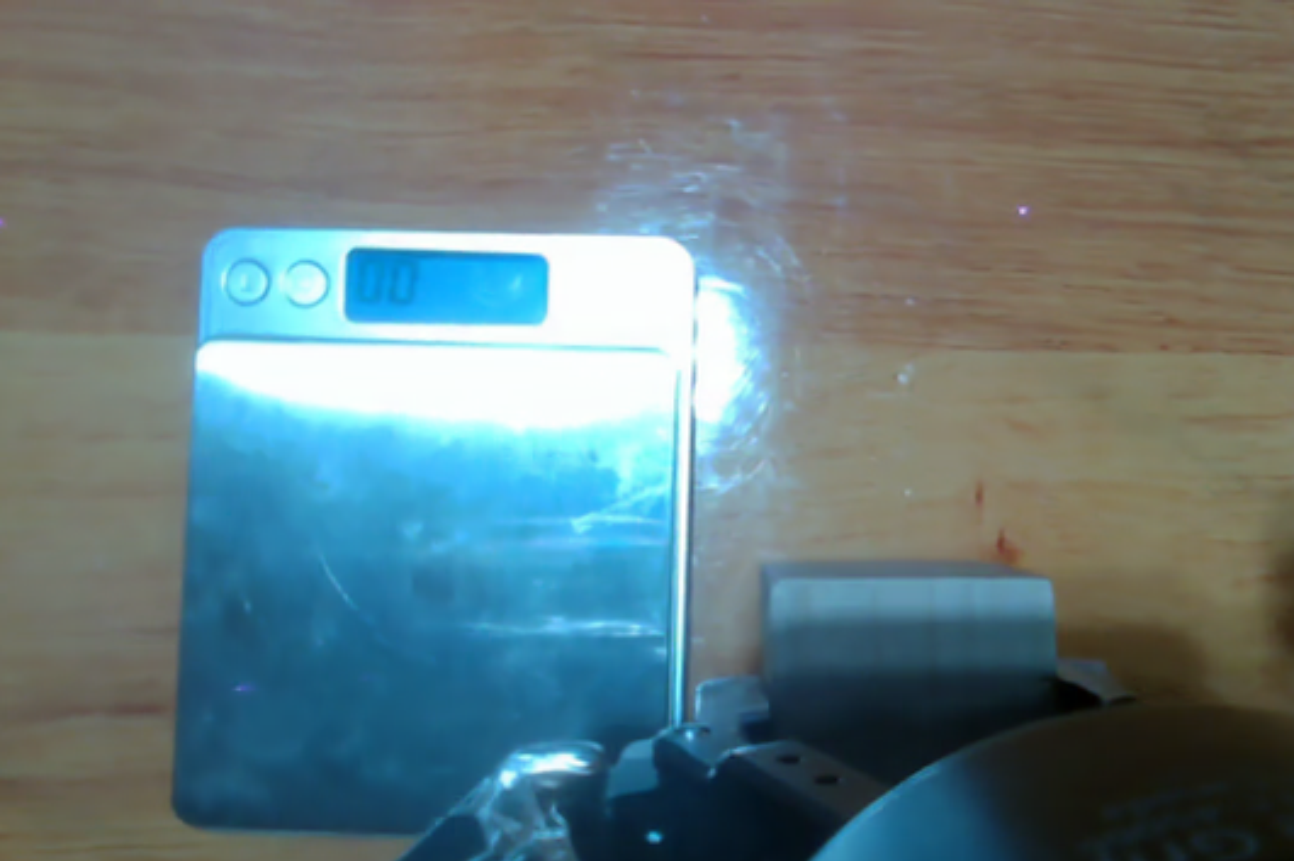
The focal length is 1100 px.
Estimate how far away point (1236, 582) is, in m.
0.24
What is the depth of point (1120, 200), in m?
0.24
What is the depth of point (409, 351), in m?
0.23
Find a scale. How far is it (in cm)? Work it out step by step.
Position in the image: (436, 499)
Opposite edges: (188, 527), (686, 540)
Size in pixels = sqrt((686 - 188)^2 + (540 - 527)^2) = 498 px
Real size: about 10.4 cm
Distance = focal length * real size / size in pixels = 1100 * 10.4 / 498 = 23.0 cm
